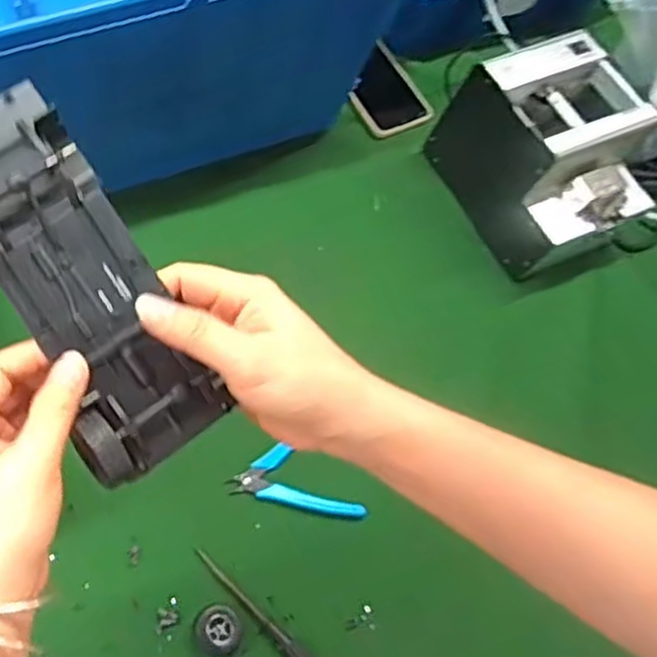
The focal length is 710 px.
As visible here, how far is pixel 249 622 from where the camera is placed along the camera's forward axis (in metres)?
0.605

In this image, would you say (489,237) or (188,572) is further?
(489,237)

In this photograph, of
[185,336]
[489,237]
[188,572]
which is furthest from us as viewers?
[489,237]

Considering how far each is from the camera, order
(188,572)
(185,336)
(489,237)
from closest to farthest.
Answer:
(185,336)
(188,572)
(489,237)

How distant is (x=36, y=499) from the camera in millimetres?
292

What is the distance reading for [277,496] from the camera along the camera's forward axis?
64.6cm

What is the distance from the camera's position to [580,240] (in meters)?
0.781

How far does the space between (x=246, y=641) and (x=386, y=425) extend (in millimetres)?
339

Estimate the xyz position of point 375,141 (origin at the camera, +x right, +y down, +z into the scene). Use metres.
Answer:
(0.041, -0.219, 0.848)

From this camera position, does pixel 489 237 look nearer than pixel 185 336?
No

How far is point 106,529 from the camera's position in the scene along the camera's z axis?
23.50 inches

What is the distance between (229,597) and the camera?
0.609 m

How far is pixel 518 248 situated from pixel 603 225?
0.077 meters

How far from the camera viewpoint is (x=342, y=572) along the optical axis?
2.113ft

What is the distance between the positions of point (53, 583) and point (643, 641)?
1.366 feet

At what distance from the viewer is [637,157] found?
3.018ft

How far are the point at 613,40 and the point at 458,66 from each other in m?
0.150

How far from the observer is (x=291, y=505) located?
645 mm

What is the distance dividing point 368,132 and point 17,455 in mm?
649

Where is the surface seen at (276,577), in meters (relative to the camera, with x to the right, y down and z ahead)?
(-0.055, 0.211, 0.630)

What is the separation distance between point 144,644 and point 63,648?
0.065m

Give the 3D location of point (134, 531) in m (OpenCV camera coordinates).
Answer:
(-0.174, 0.176, 0.605)
